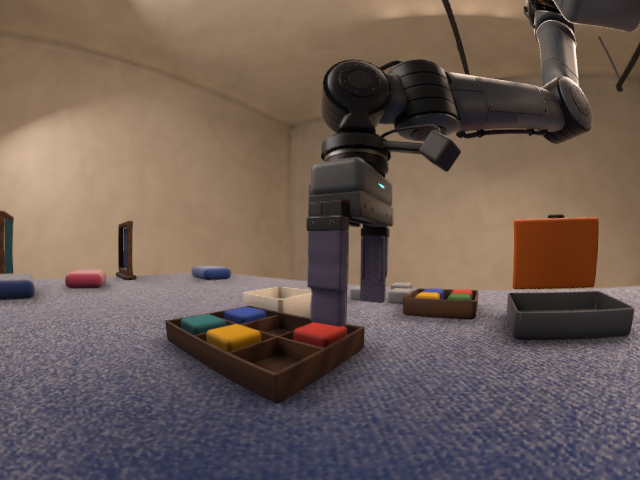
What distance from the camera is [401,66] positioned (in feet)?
0.772

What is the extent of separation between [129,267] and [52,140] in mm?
2276

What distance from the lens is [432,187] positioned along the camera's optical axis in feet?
10.493

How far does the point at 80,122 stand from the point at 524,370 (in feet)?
11.184

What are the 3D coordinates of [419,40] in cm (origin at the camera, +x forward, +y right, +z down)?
(220.4, 108.1, -216.8)

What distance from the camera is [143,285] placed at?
30.78 inches

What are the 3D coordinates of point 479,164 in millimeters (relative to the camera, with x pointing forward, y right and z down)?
(2830, 1981, -938)

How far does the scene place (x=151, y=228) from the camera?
2.592 meters

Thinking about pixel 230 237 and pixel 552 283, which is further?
pixel 230 237

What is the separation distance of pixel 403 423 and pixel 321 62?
3.447 m

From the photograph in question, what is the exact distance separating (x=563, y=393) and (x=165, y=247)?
327.6 cm

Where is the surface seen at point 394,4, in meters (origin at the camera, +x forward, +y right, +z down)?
(1.731, 0.689, -2.178)

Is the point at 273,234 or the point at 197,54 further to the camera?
the point at 273,234

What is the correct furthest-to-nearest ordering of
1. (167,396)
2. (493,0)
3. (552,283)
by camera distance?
(493,0)
(552,283)
(167,396)

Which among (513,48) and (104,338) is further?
(513,48)

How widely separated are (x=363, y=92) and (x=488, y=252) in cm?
324.8

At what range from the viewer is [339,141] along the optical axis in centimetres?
22.7

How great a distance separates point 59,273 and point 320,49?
3.615 meters

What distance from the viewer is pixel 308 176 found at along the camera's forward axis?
4.359 meters

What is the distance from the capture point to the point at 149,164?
8.343 ft

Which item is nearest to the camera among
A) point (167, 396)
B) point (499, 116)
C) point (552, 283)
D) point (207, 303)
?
point (167, 396)

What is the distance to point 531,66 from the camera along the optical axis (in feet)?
6.919

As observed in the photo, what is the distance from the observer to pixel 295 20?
201.0cm
